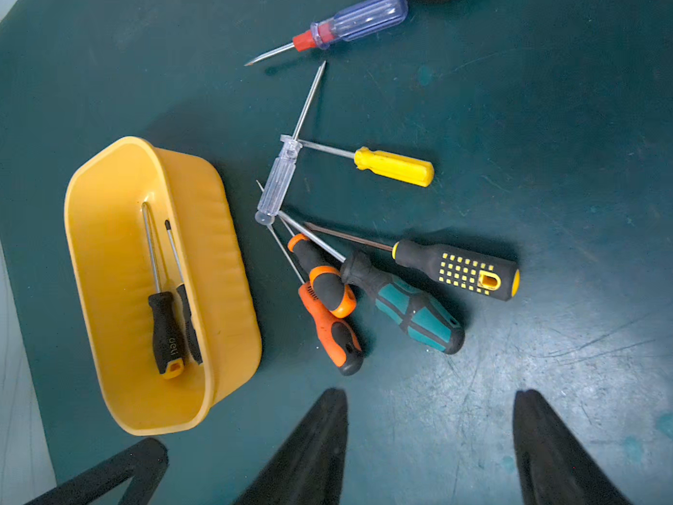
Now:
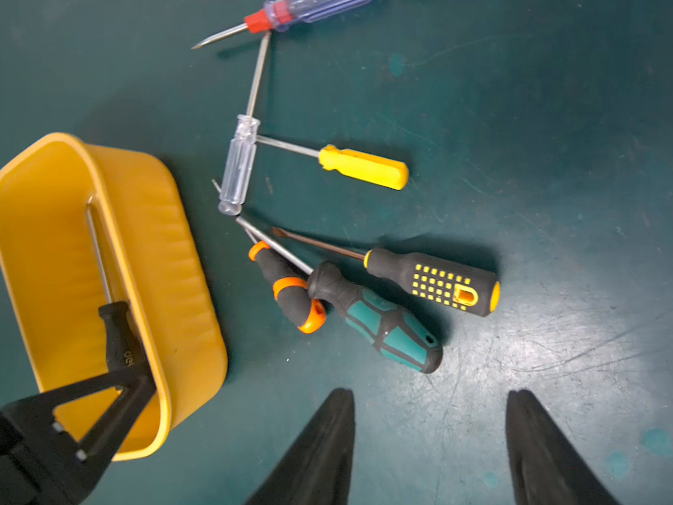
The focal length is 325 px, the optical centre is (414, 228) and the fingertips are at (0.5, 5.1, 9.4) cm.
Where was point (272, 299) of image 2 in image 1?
[307, 286]
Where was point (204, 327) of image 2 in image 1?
[244, 314]
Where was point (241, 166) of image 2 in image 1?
[282, 169]
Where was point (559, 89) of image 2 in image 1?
[572, 94]
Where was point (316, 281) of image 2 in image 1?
[349, 267]
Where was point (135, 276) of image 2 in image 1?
[189, 262]
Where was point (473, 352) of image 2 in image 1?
[492, 338]
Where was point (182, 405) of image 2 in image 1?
[222, 384]
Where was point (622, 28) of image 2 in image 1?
[630, 39]
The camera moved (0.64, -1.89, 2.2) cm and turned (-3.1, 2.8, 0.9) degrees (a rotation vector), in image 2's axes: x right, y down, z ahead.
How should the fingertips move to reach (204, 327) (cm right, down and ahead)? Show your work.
Match in image 1: (244, 314)
Lens distortion: small
With the camera's turn undone = (244, 314) rotated by (3.1, -2.8, -0.9) degrees = (227, 300)
Shift in y = 300 - 327 = -27 px
Pixels from centre = 300 - 228 = 72 px
Depth = (focal length * move down - pixels from centre * move ahead) / shift = (325 * (-1.89) - 72 * 2.2) / (-27) = (-614.25 - 158.4) / (-27) = -772.65 / (-27) = 28.6 cm
Right of the camera ≈ -18.5 cm
Down from the camera ≈ 8.2 cm
From the fingertips = (right, down, depth) - fingertips = (-18.5, 8.2, 28.6) - (0.5, 5.1, 9.4) = (-19.0, 3.1, 19.2) cm
Between the fingers? no
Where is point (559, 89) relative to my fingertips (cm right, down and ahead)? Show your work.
Match in image 1: (572, 94)
Lens distortion: small, but non-square pixels can throw off triangulation
Depth ≈ 20.2 cm
Right of the camera ≈ 9.0 cm
Down from the camera ≈ -8.1 cm
From the fingertips = (right, down, depth) - fingertips = (9.0, -8.1, 20.2) - (0.5, 5.1, 9.4) = (8.5, -13.2, 10.8) cm
Between the fingers? no
